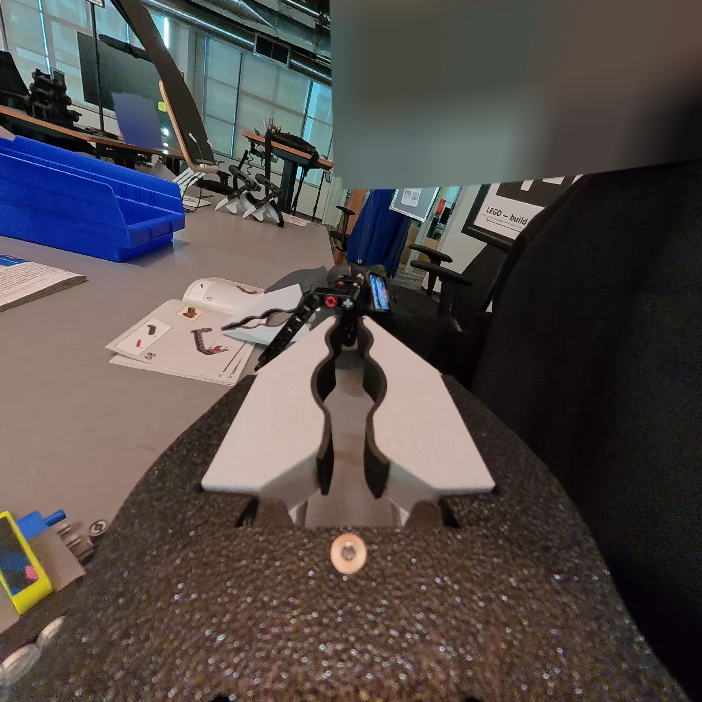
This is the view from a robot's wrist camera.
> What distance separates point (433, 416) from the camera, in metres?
~0.082 metres
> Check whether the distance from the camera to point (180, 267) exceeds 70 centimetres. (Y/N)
N
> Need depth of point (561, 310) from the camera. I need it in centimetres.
~24.5 centimetres
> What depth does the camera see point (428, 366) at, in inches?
~4.0 inches
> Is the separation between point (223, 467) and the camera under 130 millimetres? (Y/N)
Y
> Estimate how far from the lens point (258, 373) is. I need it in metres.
~0.097 metres
